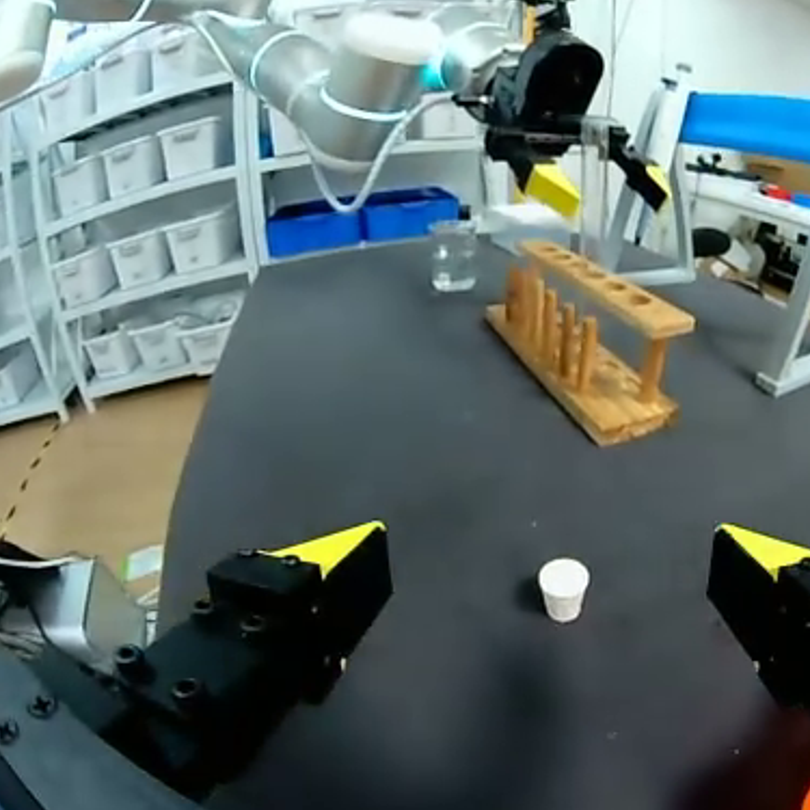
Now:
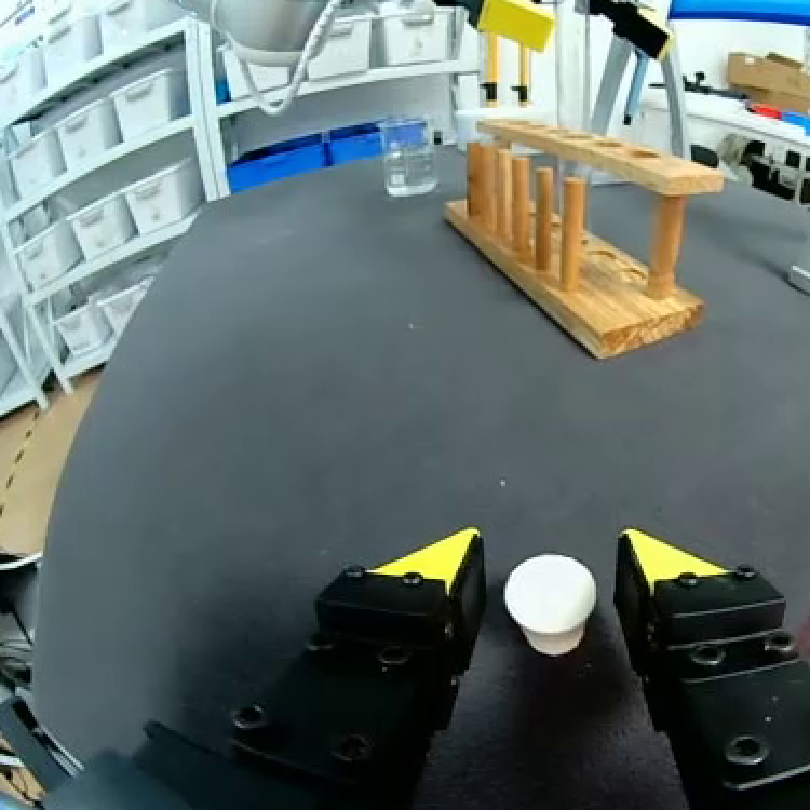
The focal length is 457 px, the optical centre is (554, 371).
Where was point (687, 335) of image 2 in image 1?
[666, 431]
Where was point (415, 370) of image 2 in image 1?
[469, 449]
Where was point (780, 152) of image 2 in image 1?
[791, 233]
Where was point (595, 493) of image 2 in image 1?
[590, 536]
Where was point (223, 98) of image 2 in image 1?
[266, 153]
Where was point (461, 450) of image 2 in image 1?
[503, 505]
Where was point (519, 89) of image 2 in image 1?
hidden
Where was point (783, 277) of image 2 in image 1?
[750, 380]
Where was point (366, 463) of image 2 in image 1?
[438, 510]
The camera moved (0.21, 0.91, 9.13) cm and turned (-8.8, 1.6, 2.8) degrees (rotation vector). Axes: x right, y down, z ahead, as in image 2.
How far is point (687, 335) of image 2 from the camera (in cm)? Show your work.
Same point in image 1: (666, 431)
Lens distortion: small
Corrected for the turn = (666, 431) rotated by (8.8, -1.6, -2.8) degrees = (653, 355)
Disparity in x = 653 − 687 = -34 px
Pixels from centre = 653 − 554 = 99 px
Depth = (focal length × move right − pixels from centre × move ahead) ÷ disparity = (457 × 0.21 − 99 × 9.13) ÷ (-34) = (95.97 − 903.87) ÷ (-34) = -807.9 ÷ (-34) = 23.8 cm
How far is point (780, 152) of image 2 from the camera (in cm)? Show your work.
Same point in image 1: (791, 233)
Lens distortion: too large to triangulate
Depth ≈ 281.6 cm
